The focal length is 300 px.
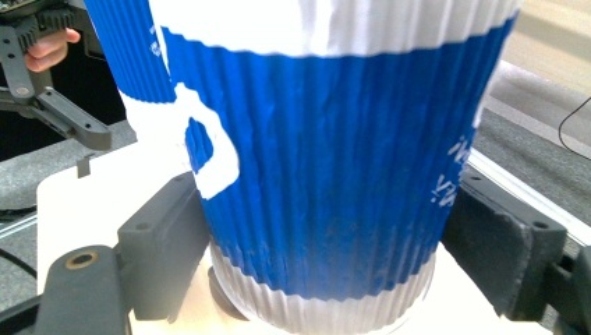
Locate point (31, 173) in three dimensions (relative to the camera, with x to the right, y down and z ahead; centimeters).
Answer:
(-124.5, 3.1, 141.9)

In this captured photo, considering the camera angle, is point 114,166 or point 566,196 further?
point 566,196

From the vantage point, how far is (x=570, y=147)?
4.362 feet

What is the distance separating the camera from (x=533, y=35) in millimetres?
1322

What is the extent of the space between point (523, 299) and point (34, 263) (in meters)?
1.46

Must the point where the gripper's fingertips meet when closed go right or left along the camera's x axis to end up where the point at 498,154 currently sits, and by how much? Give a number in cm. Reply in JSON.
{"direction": "right", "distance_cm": 91.9}

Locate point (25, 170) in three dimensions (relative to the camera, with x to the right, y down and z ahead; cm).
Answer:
(-128.2, 1.8, 143.1)

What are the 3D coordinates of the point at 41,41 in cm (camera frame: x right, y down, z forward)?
(-17.4, -8.6, 20.6)

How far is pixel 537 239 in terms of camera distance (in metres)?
0.07

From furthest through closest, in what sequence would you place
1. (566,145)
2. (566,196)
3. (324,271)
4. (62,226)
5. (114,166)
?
(566,145)
(566,196)
(114,166)
(62,226)
(324,271)

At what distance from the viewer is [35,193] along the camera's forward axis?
134.2cm

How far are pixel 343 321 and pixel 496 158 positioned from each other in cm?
156.8

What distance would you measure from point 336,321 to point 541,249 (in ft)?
0.16

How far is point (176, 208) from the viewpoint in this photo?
0.239 feet

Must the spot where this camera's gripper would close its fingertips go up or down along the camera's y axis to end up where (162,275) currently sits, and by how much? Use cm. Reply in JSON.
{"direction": "down", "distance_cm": 1.7}

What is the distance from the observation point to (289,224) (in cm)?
5.7

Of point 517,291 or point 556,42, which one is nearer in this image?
point 517,291

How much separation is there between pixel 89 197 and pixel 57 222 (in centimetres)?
5.4

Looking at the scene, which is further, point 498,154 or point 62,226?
point 498,154

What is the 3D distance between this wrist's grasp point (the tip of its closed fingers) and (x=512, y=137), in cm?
168.6

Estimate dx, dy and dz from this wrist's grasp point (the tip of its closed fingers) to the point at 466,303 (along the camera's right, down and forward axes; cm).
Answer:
(19.0, 15.2, 23.6)

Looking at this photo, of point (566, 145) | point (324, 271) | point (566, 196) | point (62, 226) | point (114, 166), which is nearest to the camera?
point (324, 271)

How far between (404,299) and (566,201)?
1486 millimetres

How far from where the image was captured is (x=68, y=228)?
447mm

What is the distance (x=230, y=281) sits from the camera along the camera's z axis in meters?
0.08

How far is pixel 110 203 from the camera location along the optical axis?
1.553 ft
